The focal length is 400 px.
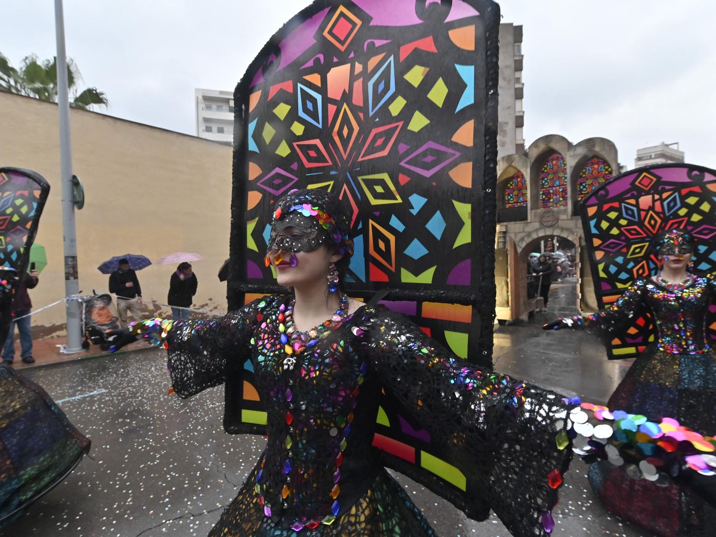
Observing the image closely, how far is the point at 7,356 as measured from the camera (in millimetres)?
5966

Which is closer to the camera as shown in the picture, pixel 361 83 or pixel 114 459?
pixel 361 83

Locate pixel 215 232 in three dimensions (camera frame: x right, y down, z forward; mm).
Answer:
(-3887, -981, 10886)

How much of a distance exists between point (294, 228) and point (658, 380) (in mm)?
2559

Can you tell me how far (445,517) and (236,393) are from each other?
71.7 inches

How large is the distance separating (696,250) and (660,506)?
1.61m

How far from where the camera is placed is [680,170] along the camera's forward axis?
2658 millimetres

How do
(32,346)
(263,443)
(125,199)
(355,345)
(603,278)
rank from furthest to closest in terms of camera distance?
1. (125,199)
2. (32,346)
3. (263,443)
4. (603,278)
5. (355,345)

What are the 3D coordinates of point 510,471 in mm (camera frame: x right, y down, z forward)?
(351, 469, 912)

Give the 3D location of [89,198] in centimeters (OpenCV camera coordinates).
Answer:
(-573, -150, 857)

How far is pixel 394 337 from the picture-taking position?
3.47 ft

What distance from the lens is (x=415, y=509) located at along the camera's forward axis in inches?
51.5

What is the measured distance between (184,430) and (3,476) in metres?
1.71

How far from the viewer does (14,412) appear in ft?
7.88

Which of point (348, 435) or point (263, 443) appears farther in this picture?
point (263, 443)

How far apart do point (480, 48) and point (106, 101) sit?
13764mm

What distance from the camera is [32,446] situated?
2.40 metres

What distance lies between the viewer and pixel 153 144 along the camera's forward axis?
377 inches

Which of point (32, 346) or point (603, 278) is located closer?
point (603, 278)

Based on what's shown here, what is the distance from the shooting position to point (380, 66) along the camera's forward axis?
46.1 inches

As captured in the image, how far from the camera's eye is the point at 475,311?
105 cm

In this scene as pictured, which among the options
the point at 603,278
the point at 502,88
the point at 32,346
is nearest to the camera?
the point at 603,278

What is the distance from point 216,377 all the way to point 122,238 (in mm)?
9021
